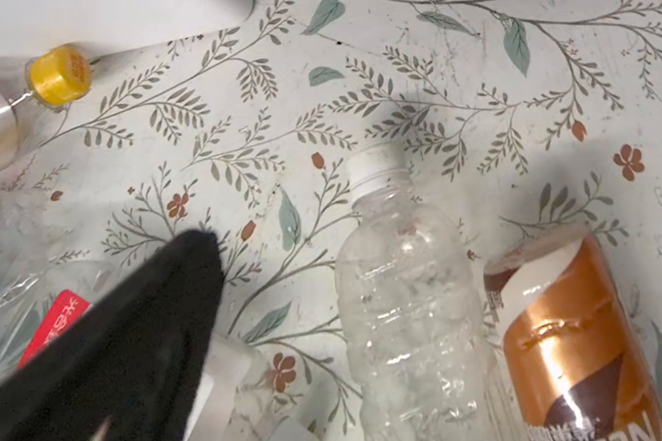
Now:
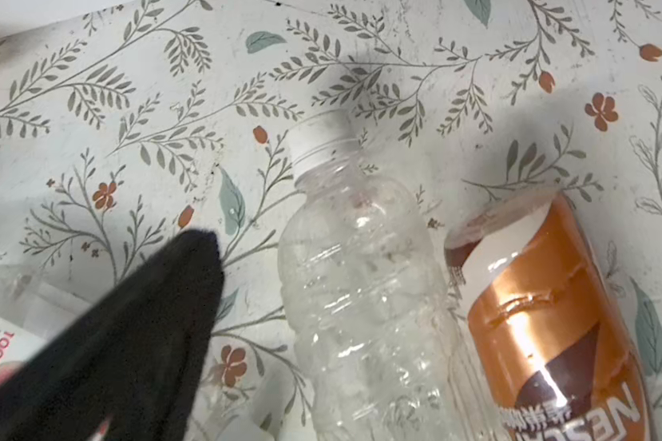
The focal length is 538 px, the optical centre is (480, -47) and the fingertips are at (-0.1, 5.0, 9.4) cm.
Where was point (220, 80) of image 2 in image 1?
[285, 108]
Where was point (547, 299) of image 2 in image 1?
[577, 326]
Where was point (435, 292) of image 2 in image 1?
[472, 318]
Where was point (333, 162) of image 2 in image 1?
[386, 189]
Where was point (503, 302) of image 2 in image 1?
[536, 326]
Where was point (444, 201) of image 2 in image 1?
[481, 235]
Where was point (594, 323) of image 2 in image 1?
[618, 354]
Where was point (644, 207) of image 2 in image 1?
out of view
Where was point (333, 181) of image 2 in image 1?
[383, 207]
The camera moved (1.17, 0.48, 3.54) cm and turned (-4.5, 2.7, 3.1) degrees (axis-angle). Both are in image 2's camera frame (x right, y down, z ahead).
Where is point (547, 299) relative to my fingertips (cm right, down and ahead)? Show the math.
Same point in image 1: (577, 326)
Lens distortion: small
Corrected for the turn = (577, 326) rotated by (4.5, -2.7, -3.1) degrees = (565, 259)
Parallax in y = 259 - 299 = -40 px
Pixels from centre = 259 - (-47) = 306 px
Depth = (focal length × move down - pixels from centre × move ahead) / parallax = (538 × 0.48 - 306 × 3.54) / (-40) = (258.24 - 1083.24) / (-40) = -825 / (-40) = 20.6 cm
Right of the camera ≈ 2.6 cm
Down from the camera ≈ 12.4 cm
From the fingertips = (right, down, depth) - fingertips = (2.6, 12.4, 20.6) - (-0.1, 5.0, 9.4) = (2.7, 7.4, 11.2) cm
Between the fingers? no
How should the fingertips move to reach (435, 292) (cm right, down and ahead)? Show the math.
Same point in image 1: (472, 318)
Lens distortion: small, but non-square pixels can throw off triangulation
Depth by eye ≈ 22.3 cm
Right of the camera ≈ -1.9 cm
Down from the camera ≈ 13.2 cm
From the fingertips = (right, down, depth) - fingertips = (-1.9, 13.2, 22.3) - (-0.1, 5.0, 9.4) = (-1.8, 8.2, 12.9) cm
Between the fingers? no
